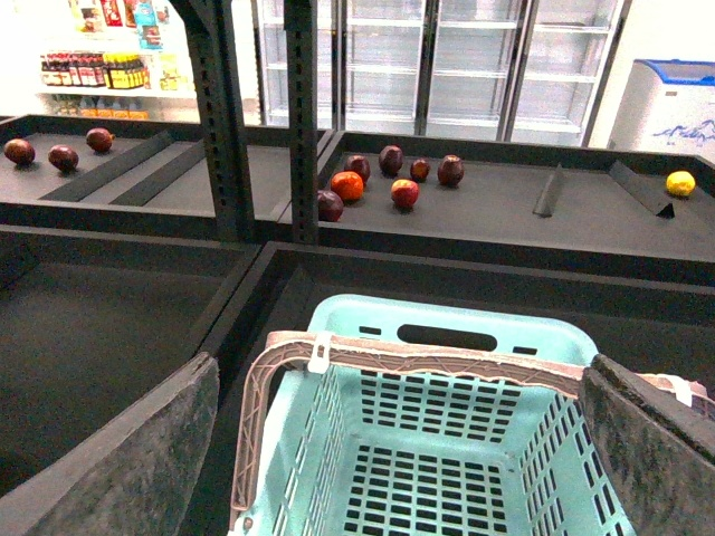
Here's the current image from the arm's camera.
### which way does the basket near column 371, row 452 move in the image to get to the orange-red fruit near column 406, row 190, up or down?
up

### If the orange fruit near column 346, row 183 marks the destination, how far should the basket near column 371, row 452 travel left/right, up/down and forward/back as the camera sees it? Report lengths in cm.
left 4.5, up 46.7, forward 67.7

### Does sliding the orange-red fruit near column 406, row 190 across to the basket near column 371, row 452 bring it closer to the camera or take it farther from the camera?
closer

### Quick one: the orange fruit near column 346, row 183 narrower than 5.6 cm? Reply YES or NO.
NO

